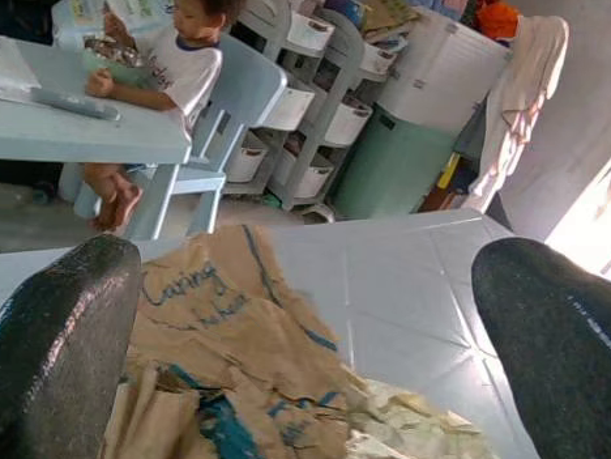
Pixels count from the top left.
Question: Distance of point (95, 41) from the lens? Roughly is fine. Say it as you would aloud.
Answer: four feet

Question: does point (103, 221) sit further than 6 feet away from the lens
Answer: no

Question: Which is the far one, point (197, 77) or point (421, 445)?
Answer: point (197, 77)

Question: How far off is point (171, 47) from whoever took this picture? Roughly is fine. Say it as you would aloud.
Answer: four feet

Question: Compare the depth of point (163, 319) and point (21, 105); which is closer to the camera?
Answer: point (163, 319)

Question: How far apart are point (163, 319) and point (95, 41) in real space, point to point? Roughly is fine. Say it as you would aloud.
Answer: four feet

